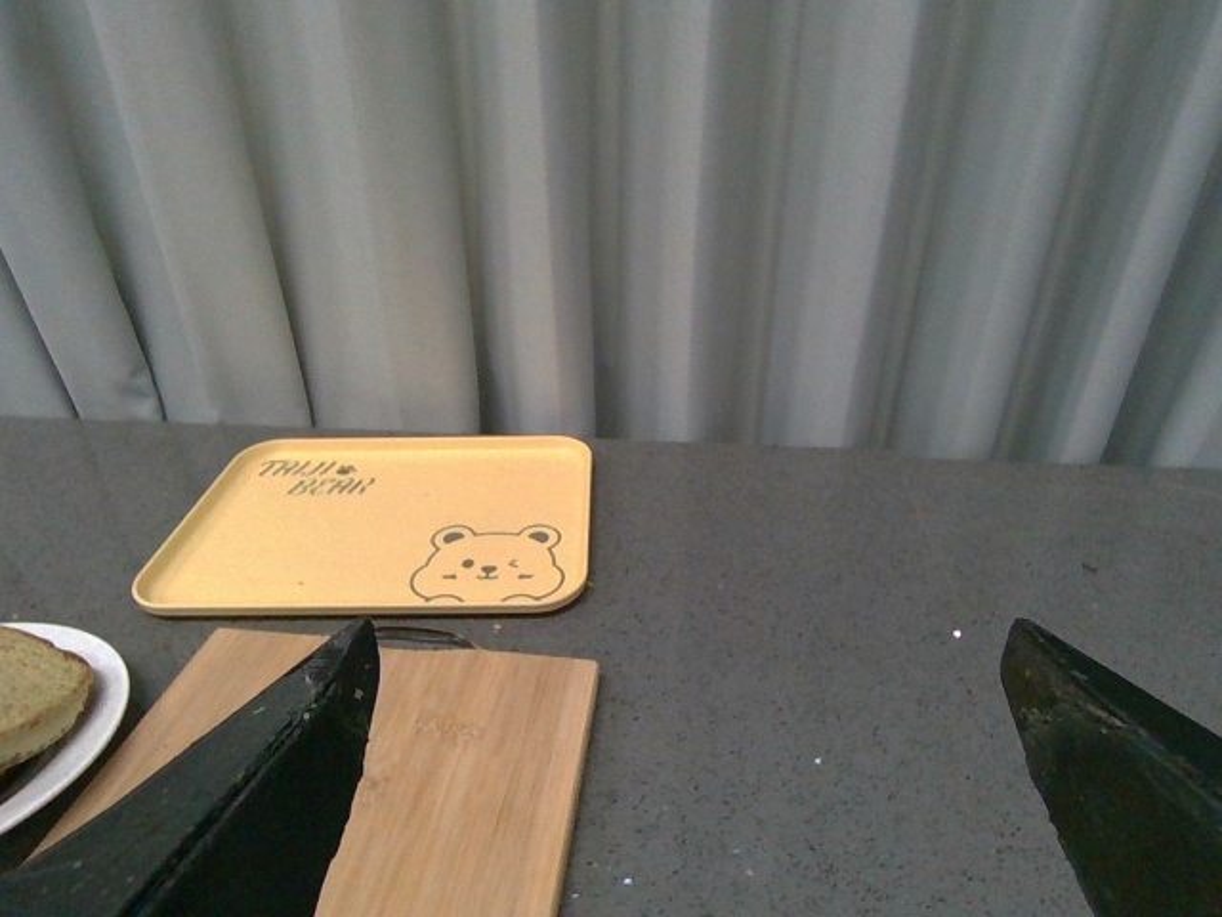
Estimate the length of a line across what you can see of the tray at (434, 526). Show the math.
True size ≈ 31.7 cm
Edge pixels: (175, 529), (588, 525)
Size in pixels = √((588 − 175)² + (529 − 525)²) = 413 px
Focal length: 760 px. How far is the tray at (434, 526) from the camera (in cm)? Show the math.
Depth = focal length × true size ÷ size in pixels = 760 × 31.7 ÷ 413 = 58.3 cm
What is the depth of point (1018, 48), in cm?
55.5
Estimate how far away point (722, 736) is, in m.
0.418
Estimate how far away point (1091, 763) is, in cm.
8.3
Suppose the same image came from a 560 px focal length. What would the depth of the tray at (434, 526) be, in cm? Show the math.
Depth = focal length × true size ÷ size in pixels = 560 × 31.7 ÷ 413 = 43.0 cm
